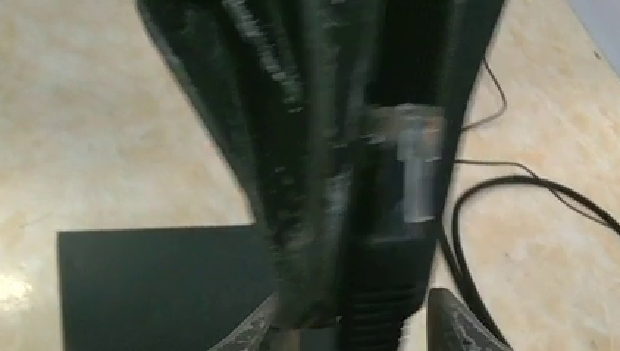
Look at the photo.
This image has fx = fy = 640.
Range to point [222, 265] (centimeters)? 39.8
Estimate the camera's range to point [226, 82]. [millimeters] 122
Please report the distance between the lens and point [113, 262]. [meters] 0.377
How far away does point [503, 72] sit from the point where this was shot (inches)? 25.9
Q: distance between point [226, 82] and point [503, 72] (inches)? 23.1
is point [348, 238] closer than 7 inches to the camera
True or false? True.
